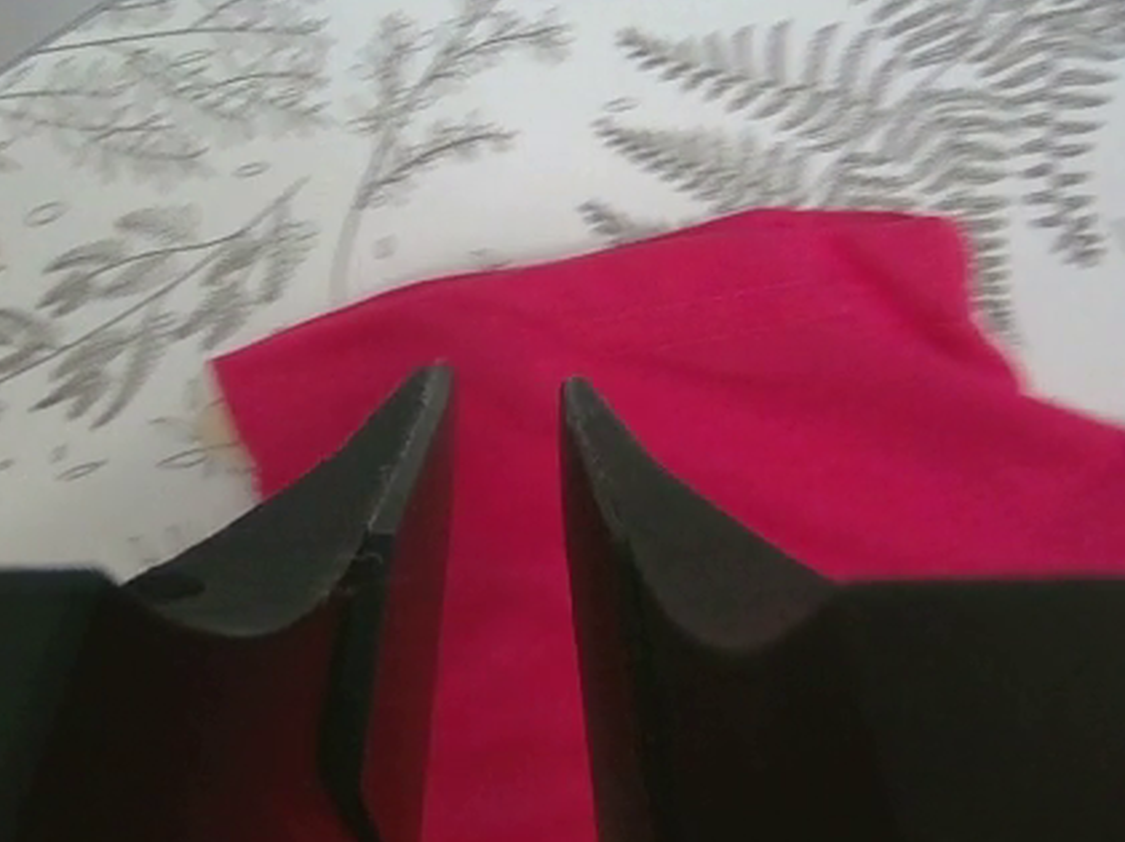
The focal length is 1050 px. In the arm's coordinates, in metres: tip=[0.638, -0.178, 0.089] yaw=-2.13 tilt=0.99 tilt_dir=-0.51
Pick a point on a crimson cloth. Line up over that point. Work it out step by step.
Crimson cloth: pixel (800, 359)
Where the gripper would land: (509, 394)
Gap right in the image ≈ 0.046 m
Gap up in the image ≈ 0.005 m
Image right, in the arm's axes = (cos(yaw), sin(yaw)) = (cos(-2.13), sin(-2.13)) = (-0.531, -0.848)
Image up, in the arm's axes = (-sin(yaw), cos(yaw)) = (0.848, -0.531)
Move = gap right · image right + gap up · image up = 0.046 · (-0.531, -0.848) + 0.005 · (0.848, -0.531) = (-0.020, -0.042) m
Goal = tip + move = (0.638, -0.178) + (-0.020, -0.042) = (0.618, -0.220) m
Length of the move = √((-0.020)² + (-0.042)²) = 0.047 m
Lined up before the move (within 0.02 m)? 0.047 ≥ 0.02, so no
